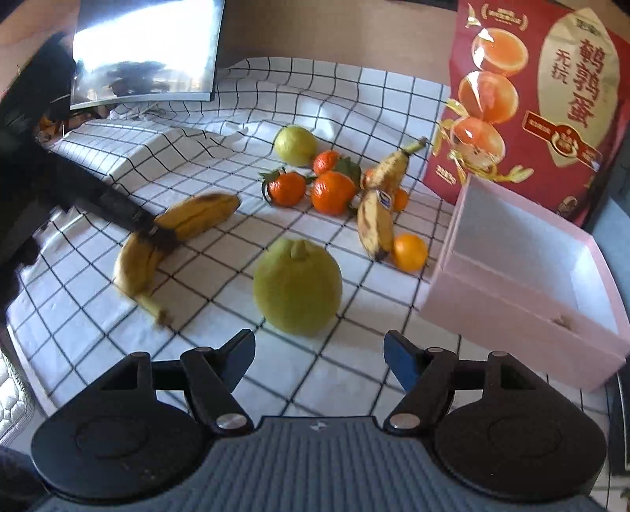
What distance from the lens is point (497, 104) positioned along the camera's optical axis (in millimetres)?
272

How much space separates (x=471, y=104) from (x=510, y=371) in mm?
362

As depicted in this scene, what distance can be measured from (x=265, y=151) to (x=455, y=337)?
40.1 centimetres

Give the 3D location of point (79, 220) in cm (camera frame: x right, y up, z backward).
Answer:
(-30.0, 5.8, -27.6)

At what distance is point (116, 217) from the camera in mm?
142

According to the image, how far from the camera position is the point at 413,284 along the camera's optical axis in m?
0.253

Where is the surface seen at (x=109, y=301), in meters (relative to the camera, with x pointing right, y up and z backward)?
(-0.175, -0.029, -0.201)

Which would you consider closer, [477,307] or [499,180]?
[477,307]

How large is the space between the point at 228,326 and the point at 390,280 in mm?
141

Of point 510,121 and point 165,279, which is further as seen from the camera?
point 510,121

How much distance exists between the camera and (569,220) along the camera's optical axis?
0.918 ft

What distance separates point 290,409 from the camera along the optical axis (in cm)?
16.0

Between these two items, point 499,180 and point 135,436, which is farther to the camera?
point 499,180

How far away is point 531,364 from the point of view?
0.588ft

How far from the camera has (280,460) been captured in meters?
0.045

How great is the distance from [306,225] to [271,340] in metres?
0.146

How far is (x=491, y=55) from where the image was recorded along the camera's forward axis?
0.246 meters

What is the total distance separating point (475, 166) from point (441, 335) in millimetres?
243

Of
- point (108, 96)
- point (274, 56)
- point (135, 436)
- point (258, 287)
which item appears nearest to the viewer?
point (135, 436)

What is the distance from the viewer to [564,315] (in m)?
0.152

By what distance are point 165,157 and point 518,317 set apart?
0.490 metres

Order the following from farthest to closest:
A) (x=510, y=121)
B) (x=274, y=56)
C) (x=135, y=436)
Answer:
1. (x=274, y=56)
2. (x=510, y=121)
3. (x=135, y=436)

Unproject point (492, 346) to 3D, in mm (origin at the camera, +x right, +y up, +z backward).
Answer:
(136, -63, -195)
